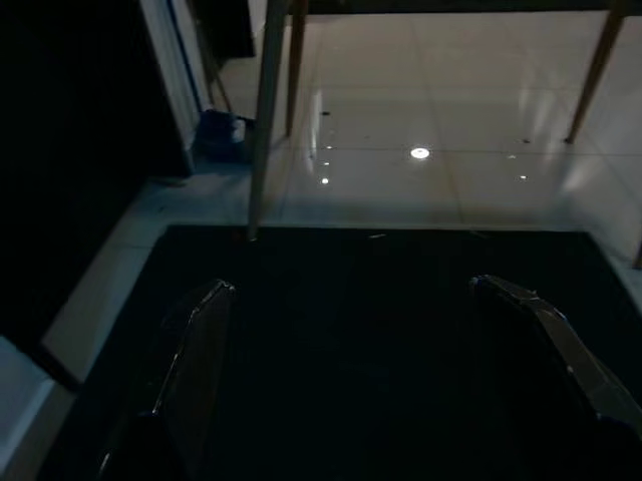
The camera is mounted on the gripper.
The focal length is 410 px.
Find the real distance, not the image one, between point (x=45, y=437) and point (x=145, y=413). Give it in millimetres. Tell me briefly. As the crow flies, point (x=45, y=437) to point (x=145, y=413) is 1009 mm.
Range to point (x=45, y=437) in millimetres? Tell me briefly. Along the camera's viewing axis, point (x=45, y=437) is 832 mm out.
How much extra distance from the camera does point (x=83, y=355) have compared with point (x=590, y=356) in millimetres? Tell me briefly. The extra depth of point (x=83, y=355) over point (x=590, y=356) is 902 mm.
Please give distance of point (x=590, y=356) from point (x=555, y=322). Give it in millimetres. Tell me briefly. The estimated distance from point (x=555, y=322) to point (x=590, y=356) is 9 mm.
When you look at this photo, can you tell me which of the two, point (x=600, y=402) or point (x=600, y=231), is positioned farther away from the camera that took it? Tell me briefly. Between point (x=600, y=402) and point (x=600, y=231), the greater distance from the camera belongs to point (x=600, y=231).
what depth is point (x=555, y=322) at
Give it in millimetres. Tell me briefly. Measured from the camera, point (x=555, y=322) is 82 mm away.
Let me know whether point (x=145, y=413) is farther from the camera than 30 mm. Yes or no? Yes.
